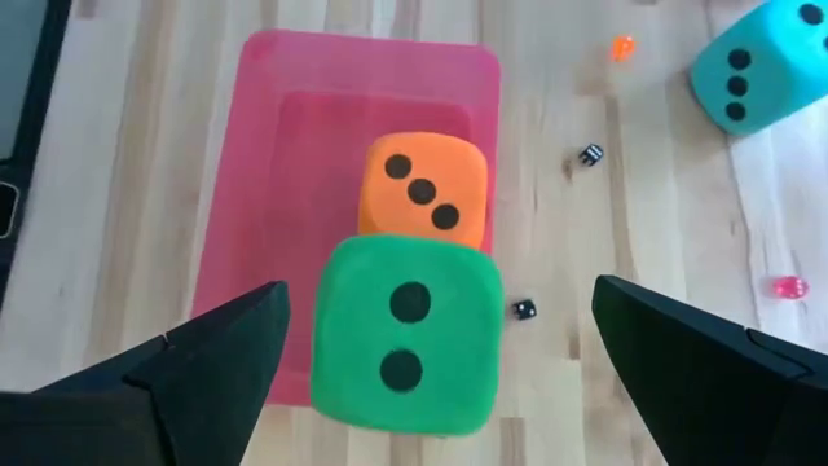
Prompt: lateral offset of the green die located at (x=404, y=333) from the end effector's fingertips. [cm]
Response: left 1.3 centimeters

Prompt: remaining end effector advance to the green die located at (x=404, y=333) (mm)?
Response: about 50 millimeters

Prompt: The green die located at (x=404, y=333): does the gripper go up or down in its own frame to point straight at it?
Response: down

